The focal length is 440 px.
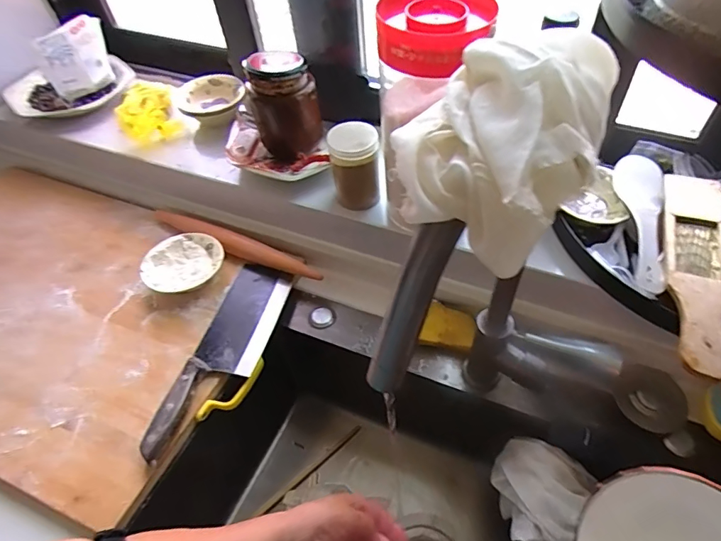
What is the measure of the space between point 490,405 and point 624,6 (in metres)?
0.557

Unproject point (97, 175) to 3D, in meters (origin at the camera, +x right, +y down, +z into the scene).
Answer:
(-0.453, -0.166, 0.818)

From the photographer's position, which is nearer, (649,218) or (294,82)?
(649,218)

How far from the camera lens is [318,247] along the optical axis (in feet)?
2.274

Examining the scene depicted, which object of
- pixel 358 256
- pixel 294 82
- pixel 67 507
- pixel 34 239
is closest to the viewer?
pixel 67 507

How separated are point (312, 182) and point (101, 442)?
0.413m

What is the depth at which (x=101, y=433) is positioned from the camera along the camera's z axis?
552 mm

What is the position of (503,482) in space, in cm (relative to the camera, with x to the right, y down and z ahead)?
(18.1, 26.7, 54.4)

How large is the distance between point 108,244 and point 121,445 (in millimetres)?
363

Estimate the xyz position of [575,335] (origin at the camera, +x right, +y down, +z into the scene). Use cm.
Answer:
(28.8, 8.7, 56.8)

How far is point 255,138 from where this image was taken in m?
0.705

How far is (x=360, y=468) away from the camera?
2.346 feet

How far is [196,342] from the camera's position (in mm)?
611

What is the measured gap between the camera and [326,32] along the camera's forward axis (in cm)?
81.2

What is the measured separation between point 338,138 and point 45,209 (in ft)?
2.004

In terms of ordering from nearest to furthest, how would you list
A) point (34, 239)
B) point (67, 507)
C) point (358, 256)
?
point (67, 507) < point (358, 256) < point (34, 239)

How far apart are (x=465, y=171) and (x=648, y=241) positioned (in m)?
0.408

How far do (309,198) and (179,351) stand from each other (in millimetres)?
271

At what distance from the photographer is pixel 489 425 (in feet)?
2.276

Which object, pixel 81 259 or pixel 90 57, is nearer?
pixel 81 259

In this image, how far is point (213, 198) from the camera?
743 mm

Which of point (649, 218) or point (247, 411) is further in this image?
point (247, 411)

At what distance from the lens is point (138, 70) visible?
3.069 ft
